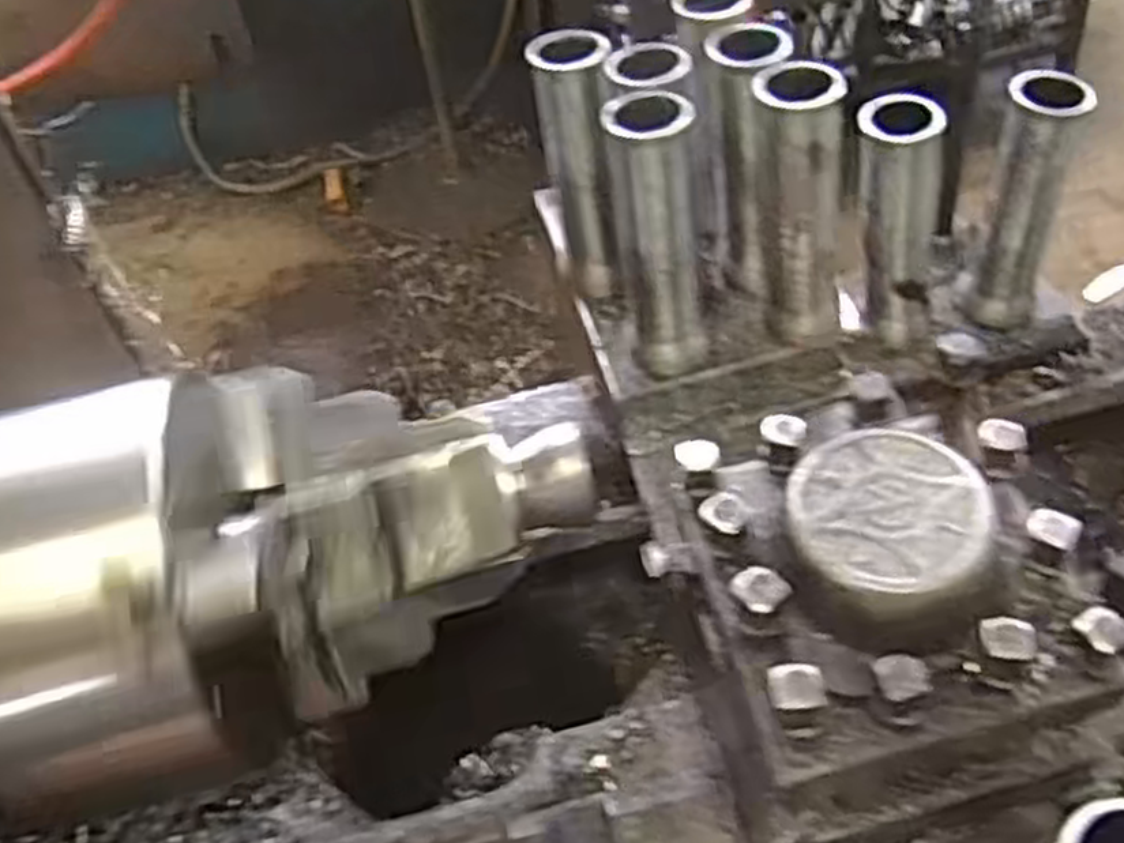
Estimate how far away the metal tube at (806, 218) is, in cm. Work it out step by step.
Opposite edges: (799, 59), (799, 344)
Real size ~ 18.7 cm
Apparent size = 344 - 59 = 285 px
Focal length ~ 1080 px
Depth = focal length * real size / apparent size = 1080 * 18.7 / 285 = 70.9 cm
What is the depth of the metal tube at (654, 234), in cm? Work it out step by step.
Opposite edges: (647, 88), (676, 377)
Real size ~ 18.8 cm
Apparent size = sqrt((676 - 647)**2 + (377 - 88)**2) = 290 px
Depth = focal length * real size / apparent size = 1080 * 18.8 / 290 = 70.0 cm
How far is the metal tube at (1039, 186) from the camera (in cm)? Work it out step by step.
Opposite edges: (1061, 70), (982, 328)
Real size ~ 19.2 cm
Apparent size = sqrt((1061 - 982)**2 + (328 - 70)**2) = 270 px
Depth = focal length * real size / apparent size = 1080 * 19.2 / 270 = 76.8 cm
